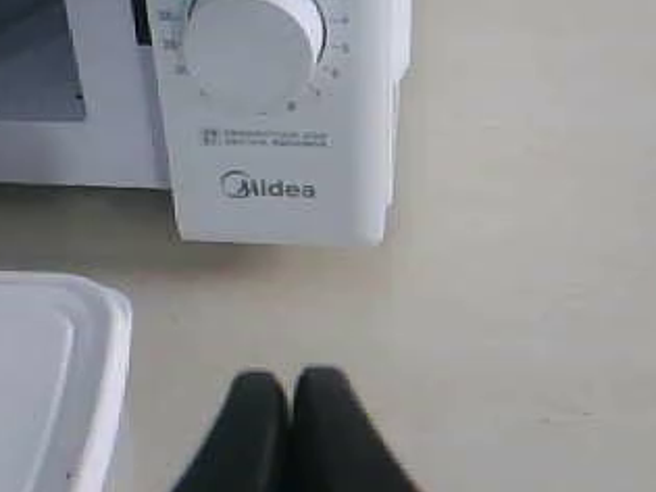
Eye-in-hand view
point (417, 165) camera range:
47 centimetres
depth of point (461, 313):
39 centimetres
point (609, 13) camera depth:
58 centimetres
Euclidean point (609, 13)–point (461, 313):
26 centimetres
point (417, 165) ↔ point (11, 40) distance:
19 centimetres
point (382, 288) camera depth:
40 centimetres
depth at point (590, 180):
46 centimetres
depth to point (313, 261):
42 centimetres
